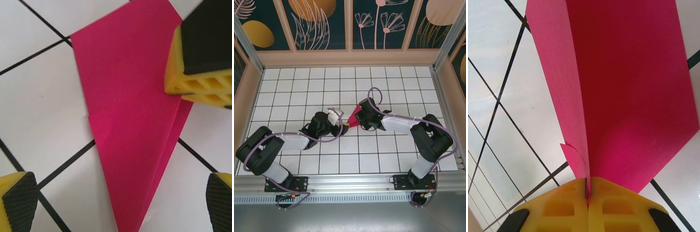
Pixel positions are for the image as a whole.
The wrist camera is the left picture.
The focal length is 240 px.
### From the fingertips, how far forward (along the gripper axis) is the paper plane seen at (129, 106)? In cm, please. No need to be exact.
Approximately 10 cm

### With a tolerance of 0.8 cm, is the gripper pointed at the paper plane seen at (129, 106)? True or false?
False

